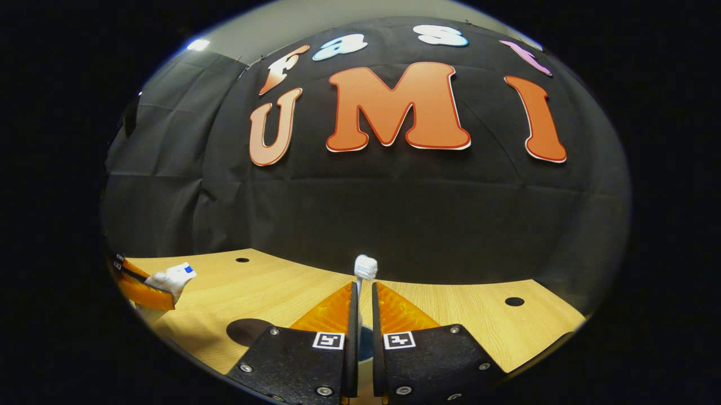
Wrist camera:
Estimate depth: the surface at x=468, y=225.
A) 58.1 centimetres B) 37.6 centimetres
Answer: B) 37.6 centimetres
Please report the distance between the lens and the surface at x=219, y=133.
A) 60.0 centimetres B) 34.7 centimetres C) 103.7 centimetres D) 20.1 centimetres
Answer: A) 60.0 centimetres
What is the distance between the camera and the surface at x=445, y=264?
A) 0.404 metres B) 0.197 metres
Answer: A) 0.404 metres
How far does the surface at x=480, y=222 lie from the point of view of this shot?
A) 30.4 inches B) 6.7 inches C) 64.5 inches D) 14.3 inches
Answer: D) 14.3 inches
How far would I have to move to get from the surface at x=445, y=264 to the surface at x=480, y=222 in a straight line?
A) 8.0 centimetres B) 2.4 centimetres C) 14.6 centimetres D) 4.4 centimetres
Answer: C) 14.6 centimetres
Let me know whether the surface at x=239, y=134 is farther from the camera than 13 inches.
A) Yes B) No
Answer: A) Yes
